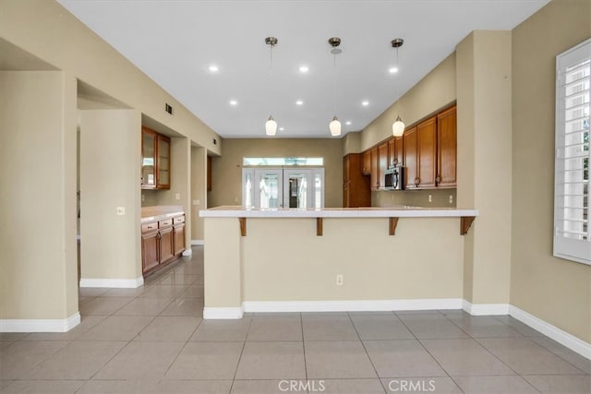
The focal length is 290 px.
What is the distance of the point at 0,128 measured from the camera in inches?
102

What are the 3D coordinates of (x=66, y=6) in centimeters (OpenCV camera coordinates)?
(-209, -173, 260)

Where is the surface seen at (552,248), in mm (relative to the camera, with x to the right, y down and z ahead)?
(2228, 448, 2479)

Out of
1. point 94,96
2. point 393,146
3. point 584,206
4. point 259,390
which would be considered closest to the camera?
point 259,390

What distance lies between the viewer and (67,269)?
269cm

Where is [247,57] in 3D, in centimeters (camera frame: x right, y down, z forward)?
(-59, -169, 346)

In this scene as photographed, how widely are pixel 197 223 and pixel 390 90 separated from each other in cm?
512

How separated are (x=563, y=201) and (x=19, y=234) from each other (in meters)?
4.75

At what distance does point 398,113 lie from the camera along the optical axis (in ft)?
16.1

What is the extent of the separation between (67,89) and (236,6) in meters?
1.76

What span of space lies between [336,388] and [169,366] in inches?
48.0

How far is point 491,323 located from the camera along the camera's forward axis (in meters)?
2.79

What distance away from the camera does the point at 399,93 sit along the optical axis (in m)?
4.67

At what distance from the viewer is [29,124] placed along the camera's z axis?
8.55 feet

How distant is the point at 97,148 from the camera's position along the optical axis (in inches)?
150

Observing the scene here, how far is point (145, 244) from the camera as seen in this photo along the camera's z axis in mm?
4234

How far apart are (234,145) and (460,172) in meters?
6.37

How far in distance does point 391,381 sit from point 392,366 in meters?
0.17

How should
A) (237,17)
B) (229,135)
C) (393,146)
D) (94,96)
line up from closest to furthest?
(237,17), (94,96), (393,146), (229,135)

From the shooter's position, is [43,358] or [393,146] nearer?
[43,358]

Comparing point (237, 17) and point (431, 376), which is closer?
point (431, 376)

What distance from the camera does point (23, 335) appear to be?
2.58 meters

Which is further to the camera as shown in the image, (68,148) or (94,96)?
(94,96)
